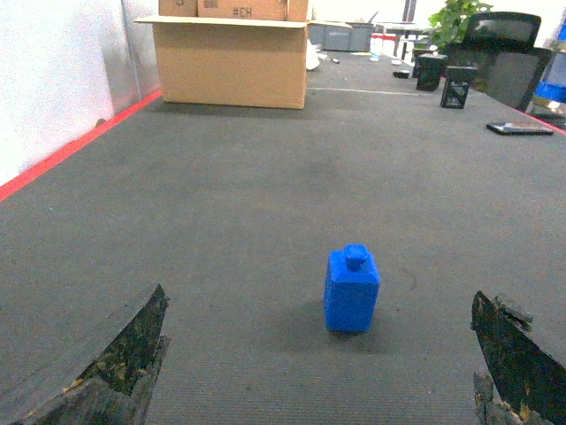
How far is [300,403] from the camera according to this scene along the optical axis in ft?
0.99

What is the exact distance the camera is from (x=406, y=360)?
0.34 meters

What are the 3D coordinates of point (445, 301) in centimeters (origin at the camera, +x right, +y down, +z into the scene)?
(17.6, 9.2, 40.9)

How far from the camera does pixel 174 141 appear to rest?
850mm

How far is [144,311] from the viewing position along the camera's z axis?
0.09 metres

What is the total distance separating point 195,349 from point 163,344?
0.858 feet

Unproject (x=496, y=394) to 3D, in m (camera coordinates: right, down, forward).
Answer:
(0.050, 0.043, 0.088)

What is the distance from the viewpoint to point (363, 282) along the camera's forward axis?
0.33 meters

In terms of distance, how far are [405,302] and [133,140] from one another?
0.73m

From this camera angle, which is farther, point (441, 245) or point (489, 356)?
point (441, 245)

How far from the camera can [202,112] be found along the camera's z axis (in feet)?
3.53

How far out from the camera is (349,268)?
33.8 centimetres

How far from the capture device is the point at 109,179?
662 mm

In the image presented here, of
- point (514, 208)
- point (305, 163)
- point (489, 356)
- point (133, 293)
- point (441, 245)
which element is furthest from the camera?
point (305, 163)

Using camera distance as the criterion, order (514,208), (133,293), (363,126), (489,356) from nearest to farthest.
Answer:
(489,356) < (133,293) < (514,208) < (363,126)

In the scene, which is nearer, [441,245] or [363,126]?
[441,245]

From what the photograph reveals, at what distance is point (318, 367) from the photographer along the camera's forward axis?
0.33 m

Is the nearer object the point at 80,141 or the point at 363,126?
the point at 80,141

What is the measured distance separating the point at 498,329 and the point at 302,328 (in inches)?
11.62

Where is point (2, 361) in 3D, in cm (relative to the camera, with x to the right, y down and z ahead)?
(-26.4, 12.8, 32.6)

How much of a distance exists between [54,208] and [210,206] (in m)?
0.25

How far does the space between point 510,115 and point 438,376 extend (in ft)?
3.81

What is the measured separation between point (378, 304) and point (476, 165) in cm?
55.4
